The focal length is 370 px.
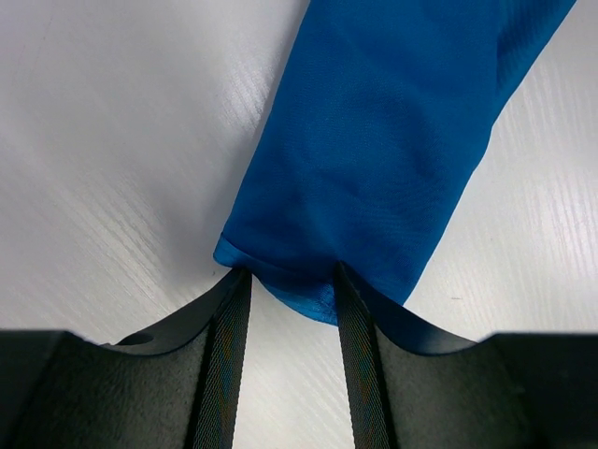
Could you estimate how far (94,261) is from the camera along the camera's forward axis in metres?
0.136

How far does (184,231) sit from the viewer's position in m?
0.141

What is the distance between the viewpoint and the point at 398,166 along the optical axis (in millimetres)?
144

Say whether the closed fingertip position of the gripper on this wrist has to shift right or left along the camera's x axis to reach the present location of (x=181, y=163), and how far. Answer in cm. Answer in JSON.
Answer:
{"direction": "left", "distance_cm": 4.0}

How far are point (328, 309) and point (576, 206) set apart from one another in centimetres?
14.5

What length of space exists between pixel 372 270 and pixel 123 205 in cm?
10.0

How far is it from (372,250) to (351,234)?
0.012 m

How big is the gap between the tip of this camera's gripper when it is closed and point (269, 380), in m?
0.062

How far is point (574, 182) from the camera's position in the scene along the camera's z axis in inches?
7.29

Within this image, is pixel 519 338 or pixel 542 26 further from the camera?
pixel 542 26

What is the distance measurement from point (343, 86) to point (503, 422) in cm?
12.0

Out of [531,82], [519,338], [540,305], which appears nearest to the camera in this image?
[519,338]

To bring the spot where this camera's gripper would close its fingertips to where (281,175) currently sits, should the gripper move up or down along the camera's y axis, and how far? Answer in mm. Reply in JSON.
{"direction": "up", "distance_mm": 37}

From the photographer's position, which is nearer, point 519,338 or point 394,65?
point 519,338

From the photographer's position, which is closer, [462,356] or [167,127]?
[462,356]

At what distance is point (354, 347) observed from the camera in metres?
0.100

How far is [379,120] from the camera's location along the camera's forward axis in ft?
0.455

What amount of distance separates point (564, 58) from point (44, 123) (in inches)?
8.18

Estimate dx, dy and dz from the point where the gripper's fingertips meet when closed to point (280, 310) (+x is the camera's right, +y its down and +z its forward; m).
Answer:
(-0.006, 0.019, 0.015)

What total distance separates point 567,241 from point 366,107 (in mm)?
144

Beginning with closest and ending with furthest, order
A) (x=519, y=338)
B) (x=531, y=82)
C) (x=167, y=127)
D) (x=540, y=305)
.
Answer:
(x=519, y=338) < (x=167, y=127) < (x=531, y=82) < (x=540, y=305)

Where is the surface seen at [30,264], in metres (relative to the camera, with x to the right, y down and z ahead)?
(-0.097, 0.013, 0.131)

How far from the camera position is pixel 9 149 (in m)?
0.118

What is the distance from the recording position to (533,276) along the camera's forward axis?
0.653 feet

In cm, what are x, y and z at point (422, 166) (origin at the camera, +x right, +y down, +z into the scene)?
(4.8, -2.4, 14.6)

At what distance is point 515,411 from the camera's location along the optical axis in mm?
33

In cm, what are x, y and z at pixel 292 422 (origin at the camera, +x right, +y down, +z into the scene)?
(-0.4, 10.0, 18.8)
